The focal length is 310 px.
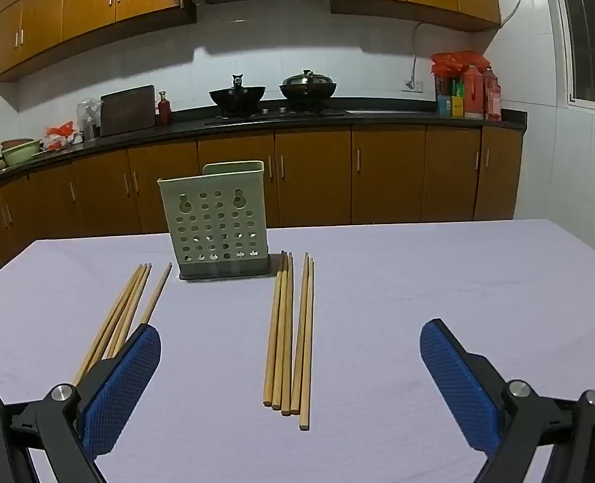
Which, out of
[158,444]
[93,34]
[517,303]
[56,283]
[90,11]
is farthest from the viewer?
[93,34]

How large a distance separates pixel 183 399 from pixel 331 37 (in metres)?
2.157

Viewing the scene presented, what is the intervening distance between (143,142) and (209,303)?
1.349 meters

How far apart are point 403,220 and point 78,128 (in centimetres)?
230.7

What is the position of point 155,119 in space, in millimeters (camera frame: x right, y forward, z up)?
(-944, 1820, 809)

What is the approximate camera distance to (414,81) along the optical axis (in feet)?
6.279

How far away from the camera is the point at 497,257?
1.430 ft

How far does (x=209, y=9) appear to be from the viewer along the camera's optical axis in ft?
5.233

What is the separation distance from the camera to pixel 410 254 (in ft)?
1.521

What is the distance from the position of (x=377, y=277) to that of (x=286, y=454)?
10.58 inches

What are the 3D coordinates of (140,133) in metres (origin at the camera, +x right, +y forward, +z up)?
(-0.923, 1.596, 0.636)

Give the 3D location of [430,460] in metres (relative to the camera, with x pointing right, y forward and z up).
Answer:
(0.096, 0.170, -0.159)

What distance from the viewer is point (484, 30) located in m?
1.607

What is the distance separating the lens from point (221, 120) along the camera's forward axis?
1.589 meters

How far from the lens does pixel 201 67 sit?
5.769ft

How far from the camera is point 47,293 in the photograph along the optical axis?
1.235 feet

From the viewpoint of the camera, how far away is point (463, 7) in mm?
1371

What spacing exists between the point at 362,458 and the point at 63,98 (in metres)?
2.654

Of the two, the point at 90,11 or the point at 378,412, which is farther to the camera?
the point at 90,11

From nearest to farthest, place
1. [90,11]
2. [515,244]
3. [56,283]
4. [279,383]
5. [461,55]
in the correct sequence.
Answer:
[279,383], [56,283], [515,244], [90,11], [461,55]

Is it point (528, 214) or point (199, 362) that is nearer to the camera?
point (199, 362)

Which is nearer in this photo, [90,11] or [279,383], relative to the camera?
[279,383]

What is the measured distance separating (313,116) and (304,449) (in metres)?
1.496
